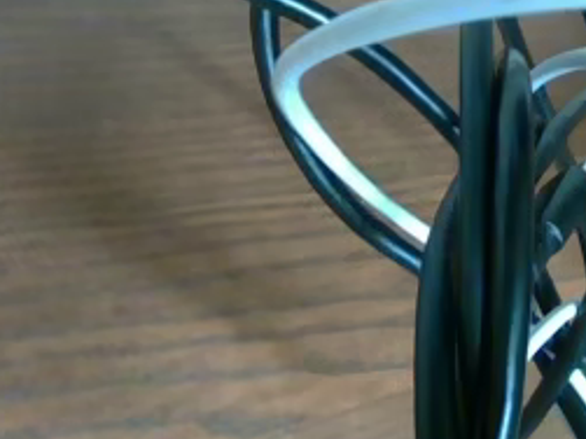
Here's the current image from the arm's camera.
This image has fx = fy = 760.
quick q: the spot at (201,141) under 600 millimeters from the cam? yes
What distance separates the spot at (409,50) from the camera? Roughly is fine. about 370 millimeters
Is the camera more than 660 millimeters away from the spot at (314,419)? no
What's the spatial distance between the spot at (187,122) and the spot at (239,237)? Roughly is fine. about 52 millimeters
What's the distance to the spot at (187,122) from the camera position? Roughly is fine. about 328 millimeters
